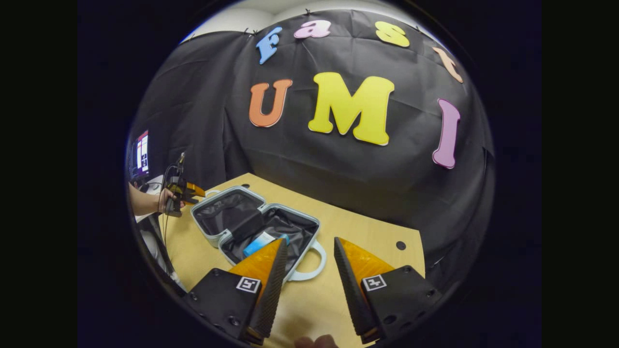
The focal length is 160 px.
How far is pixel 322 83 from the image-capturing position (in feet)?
1.851

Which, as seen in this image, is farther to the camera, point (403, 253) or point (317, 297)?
point (403, 253)

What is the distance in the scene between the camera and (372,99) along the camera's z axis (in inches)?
20.39

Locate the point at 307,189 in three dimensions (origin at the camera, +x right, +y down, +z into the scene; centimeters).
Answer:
(1.5, 0.2, 85.1)

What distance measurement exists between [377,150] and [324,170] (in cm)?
27.6

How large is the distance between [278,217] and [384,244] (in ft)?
1.420

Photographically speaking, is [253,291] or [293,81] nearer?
[253,291]

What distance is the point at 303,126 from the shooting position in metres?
0.706

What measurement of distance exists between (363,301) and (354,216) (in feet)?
2.211

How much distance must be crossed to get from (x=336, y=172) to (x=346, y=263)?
661 mm

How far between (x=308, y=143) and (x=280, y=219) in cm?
41.8

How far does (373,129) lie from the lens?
0.576 m

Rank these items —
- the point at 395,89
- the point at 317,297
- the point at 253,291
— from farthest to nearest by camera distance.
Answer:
the point at 395,89 → the point at 317,297 → the point at 253,291

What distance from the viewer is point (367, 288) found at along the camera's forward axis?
0.208ft

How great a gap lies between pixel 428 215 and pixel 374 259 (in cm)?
74.6

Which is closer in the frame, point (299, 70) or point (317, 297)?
point (317, 297)

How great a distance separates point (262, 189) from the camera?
86.3 cm

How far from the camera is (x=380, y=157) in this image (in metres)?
0.606

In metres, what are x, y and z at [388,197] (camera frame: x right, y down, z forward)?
(0.385, 0.046, 0.666)

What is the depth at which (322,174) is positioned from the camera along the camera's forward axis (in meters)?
0.771

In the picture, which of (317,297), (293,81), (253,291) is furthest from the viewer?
(293,81)

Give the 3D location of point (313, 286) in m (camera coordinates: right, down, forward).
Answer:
(0.022, 0.311, 0.363)

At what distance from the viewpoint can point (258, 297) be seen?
0.207 feet
